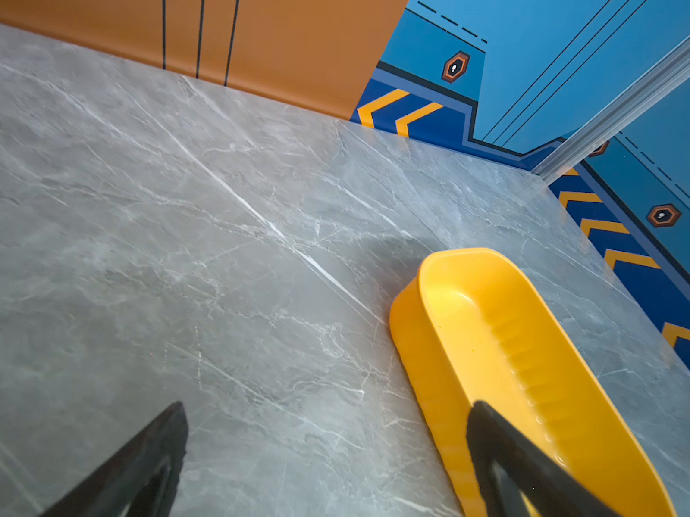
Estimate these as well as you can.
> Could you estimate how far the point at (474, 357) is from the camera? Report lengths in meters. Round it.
0.31m
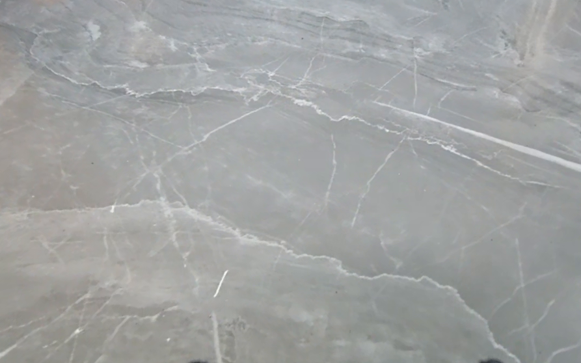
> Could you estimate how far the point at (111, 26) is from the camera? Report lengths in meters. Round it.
0.33m
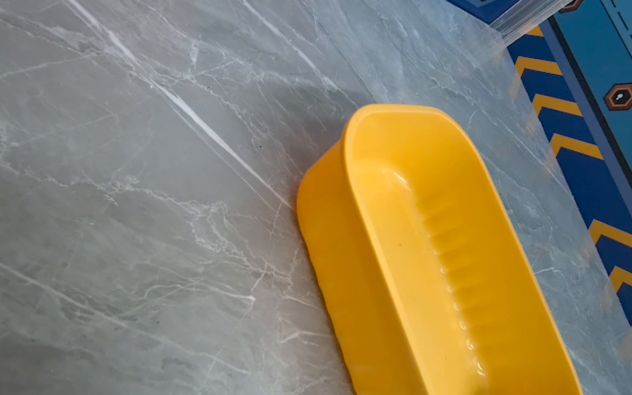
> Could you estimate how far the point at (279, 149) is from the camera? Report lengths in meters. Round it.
0.25m
